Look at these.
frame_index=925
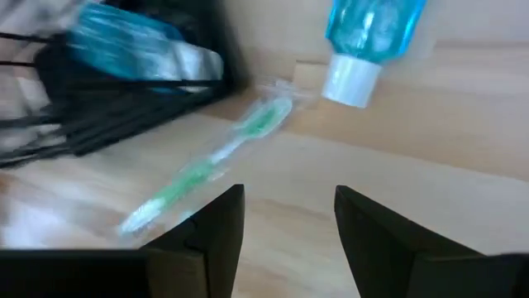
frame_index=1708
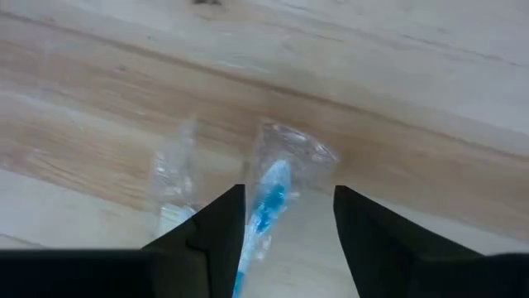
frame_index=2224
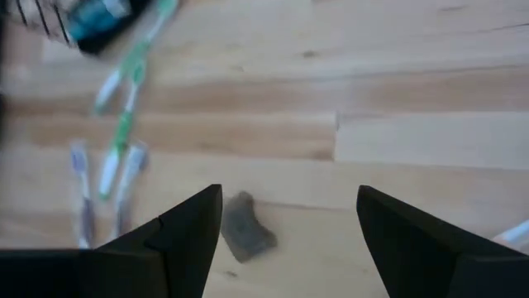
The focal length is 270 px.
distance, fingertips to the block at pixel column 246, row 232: 17.3 cm
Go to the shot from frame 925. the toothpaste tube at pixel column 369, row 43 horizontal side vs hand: right
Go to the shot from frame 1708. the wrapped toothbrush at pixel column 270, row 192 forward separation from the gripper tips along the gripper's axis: 1.6 cm
